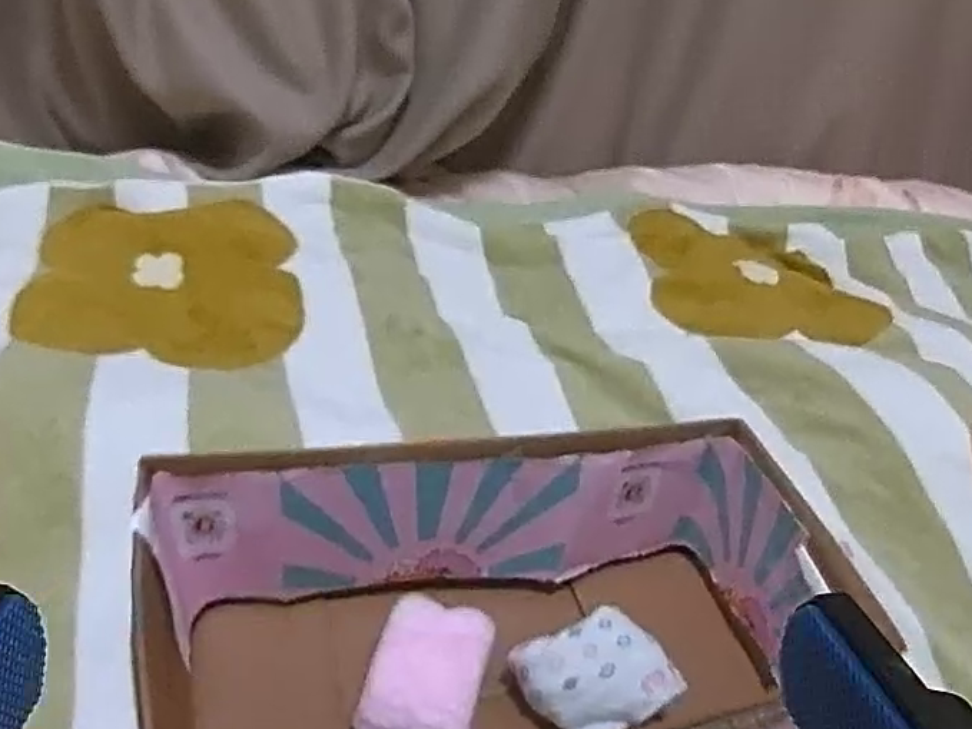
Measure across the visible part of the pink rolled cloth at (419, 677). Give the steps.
Real size ≈ 5.1 cm
Endpoints: (369, 665), (479, 693)
Apparent size = sqrt((479 - 369)^2 + (693 - 665)^2) = 114 px
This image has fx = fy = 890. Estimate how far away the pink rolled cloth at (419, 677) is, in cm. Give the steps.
Distance from the camera = focal length * real size / apparent size = 890 * 5.1 / 114 = 39.8 cm
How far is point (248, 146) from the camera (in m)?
0.923
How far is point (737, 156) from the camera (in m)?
1.123
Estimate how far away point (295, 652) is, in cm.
42.2
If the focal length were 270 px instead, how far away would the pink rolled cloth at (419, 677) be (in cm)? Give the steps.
Distance from the camera = focal length * real size / apparent size = 270 * 5.1 / 114 = 12.1 cm
